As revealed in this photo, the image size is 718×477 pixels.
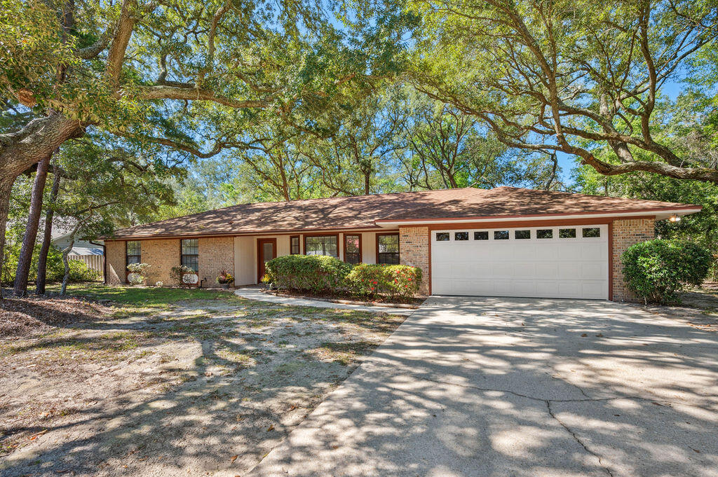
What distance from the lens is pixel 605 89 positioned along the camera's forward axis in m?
11.2

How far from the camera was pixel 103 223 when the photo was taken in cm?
1190

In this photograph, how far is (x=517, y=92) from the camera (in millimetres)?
12086

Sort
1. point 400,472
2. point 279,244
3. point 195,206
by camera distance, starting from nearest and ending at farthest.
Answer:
point 400,472
point 279,244
point 195,206

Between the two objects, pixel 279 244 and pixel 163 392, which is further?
pixel 279 244

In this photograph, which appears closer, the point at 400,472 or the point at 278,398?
the point at 400,472

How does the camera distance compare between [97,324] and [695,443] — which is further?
[97,324]

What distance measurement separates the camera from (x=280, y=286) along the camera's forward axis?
12.1 meters

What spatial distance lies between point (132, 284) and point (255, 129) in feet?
31.3

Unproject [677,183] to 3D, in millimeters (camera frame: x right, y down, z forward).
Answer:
(13571, -2359, 13805)

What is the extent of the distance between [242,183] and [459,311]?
24.2m

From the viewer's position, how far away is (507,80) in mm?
12086

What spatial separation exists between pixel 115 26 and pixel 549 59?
43.8 feet

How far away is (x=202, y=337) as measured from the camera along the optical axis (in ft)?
19.6

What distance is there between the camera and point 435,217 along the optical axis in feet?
33.0

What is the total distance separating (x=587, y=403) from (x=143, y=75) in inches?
647

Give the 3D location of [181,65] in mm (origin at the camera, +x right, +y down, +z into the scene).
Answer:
(-5573, -5430, 10164)

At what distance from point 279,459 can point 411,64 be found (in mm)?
11697

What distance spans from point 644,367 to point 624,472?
8.81ft

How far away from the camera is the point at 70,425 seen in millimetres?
2936

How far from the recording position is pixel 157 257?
15469 mm

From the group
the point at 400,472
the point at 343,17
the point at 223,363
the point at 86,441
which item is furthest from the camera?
the point at 343,17

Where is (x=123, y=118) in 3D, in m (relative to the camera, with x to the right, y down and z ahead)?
(-4.65, -2.38, 6.39)
